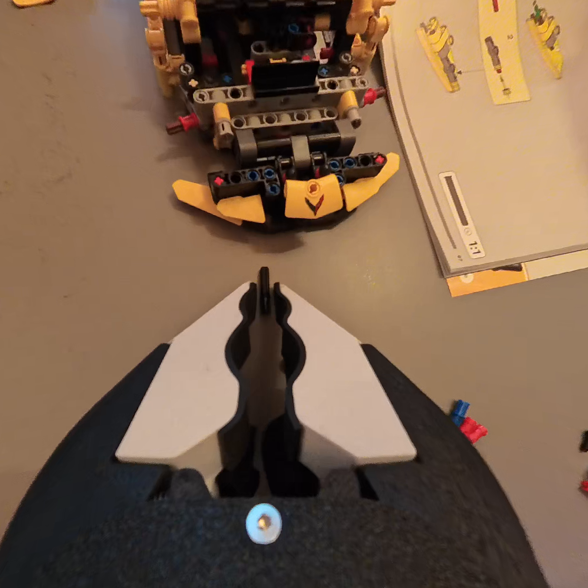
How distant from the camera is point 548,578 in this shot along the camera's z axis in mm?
145

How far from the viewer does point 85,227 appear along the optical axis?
0.475 feet

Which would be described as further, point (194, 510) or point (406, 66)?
point (406, 66)

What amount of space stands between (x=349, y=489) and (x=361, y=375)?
33 millimetres

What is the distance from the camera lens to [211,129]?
0.158 meters

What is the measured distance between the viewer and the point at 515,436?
6.30 inches

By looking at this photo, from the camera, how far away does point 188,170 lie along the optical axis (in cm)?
16.3

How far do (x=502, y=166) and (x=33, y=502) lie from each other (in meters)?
0.258

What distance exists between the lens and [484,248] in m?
0.183

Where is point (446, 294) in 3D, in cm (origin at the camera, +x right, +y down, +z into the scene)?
(8.3, 0.1, 17.4)

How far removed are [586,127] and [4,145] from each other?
34.4cm

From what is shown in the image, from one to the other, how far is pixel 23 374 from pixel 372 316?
0.170 metres

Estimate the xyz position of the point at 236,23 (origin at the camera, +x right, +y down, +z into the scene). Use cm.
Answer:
(-2.9, -13.2, 15.7)

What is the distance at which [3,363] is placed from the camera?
122 millimetres

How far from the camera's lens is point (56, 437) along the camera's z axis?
0.119 meters

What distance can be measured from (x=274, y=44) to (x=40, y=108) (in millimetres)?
126

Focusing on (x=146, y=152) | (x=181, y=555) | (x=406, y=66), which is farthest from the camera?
(x=406, y=66)

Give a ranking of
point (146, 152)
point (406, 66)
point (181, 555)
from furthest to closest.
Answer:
1. point (406, 66)
2. point (146, 152)
3. point (181, 555)

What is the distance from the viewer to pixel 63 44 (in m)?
0.167

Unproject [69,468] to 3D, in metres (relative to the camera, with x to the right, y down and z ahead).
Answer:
(-0.046, 0.036, 0.055)

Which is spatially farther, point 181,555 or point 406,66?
point 406,66

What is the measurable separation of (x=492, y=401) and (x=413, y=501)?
0.136 metres
